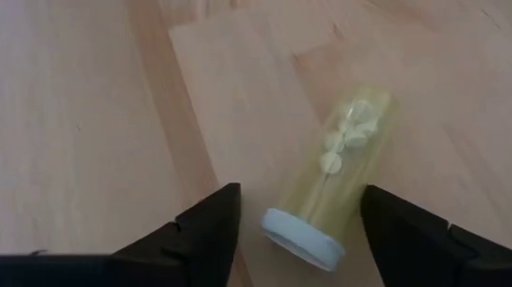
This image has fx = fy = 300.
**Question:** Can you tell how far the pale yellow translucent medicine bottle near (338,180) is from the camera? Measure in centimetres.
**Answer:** 10.9 cm

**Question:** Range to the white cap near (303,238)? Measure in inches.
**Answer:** 3.8 in

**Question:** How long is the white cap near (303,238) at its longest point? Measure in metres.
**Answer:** 0.028 m

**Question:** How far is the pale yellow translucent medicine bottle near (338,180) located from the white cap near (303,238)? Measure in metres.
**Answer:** 0.026 m

